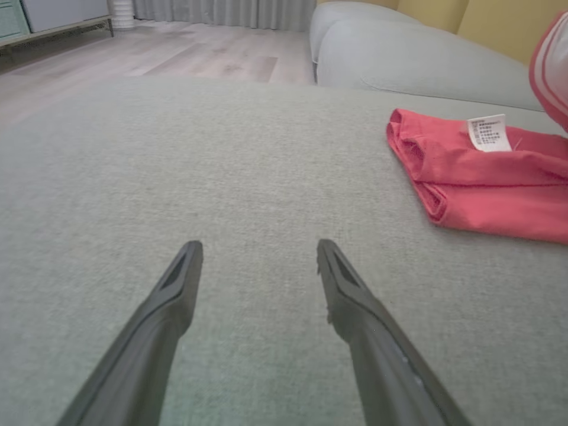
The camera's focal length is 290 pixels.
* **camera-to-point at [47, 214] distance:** 17 cm
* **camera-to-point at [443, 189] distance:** 21 cm
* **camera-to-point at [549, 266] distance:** 18 cm
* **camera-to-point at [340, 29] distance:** 122 cm
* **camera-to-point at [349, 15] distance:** 149 cm
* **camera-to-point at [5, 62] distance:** 161 cm
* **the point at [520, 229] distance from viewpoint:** 19 cm
